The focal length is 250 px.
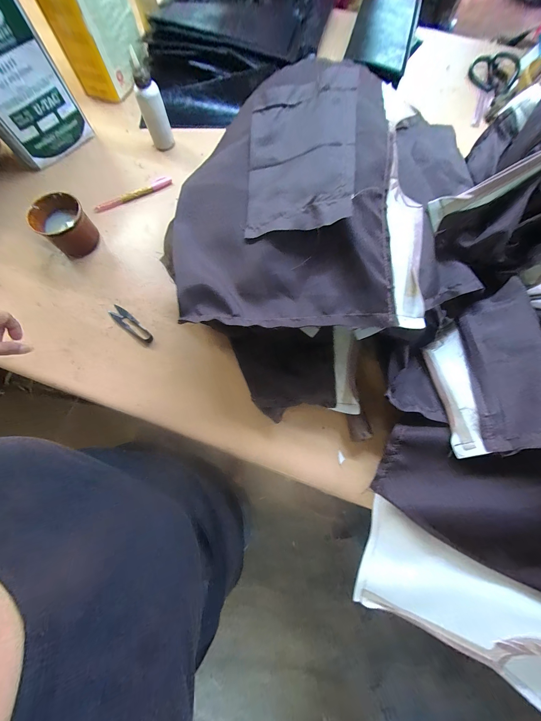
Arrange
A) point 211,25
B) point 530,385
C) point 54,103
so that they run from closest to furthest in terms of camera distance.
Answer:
point 530,385 → point 54,103 → point 211,25

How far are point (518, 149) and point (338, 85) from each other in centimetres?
24.1

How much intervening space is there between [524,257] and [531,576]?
15.07 inches

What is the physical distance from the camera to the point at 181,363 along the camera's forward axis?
1.360 ft

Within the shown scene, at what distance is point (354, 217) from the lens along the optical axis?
28.1 centimetres

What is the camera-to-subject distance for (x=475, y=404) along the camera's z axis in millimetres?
306

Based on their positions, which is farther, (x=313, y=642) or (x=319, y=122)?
(x=313, y=642)

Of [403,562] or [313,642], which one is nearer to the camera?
[403,562]

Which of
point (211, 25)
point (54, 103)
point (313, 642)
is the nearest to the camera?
point (54, 103)

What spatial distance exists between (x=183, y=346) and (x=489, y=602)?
520 millimetres

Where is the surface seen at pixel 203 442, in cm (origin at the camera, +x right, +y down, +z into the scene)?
(-10.6, 13.1, 39.2)

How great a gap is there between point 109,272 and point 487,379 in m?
0.623

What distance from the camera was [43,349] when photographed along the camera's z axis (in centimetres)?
41.8

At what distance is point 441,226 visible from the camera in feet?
1.084

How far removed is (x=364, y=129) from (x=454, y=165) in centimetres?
16.9

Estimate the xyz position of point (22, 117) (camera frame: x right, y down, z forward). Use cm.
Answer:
(-47.7, -46.8, 47.4)

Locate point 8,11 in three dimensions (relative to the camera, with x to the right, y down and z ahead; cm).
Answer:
(-41.0, -54.7, 38.7)

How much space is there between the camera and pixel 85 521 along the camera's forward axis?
0.184m

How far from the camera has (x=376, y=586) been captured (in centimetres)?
33.5

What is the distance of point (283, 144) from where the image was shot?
12.90 inches

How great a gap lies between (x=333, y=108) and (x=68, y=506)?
1.649ft

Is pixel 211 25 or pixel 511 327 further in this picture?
pixel 211 25

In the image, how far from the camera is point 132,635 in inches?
5.70
